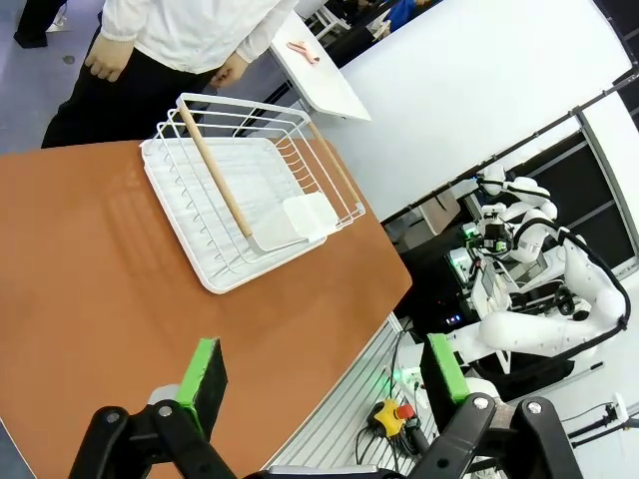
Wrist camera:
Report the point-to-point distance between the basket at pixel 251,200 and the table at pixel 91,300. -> Around 41.9 centimetres.
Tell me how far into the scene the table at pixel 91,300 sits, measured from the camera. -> I'd estimate 41.6 centimetres.
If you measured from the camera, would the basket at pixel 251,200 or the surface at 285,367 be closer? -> The nearer one is the surface at 285,367.
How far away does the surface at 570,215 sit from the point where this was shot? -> Looks like 369.3 centimetres.
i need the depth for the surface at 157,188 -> Close to 57.3 centimetres.
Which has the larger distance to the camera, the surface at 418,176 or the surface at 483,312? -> The farther one is the surface at 483,312.
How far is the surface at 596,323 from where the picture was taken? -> It's about 71.8 centimetres away.
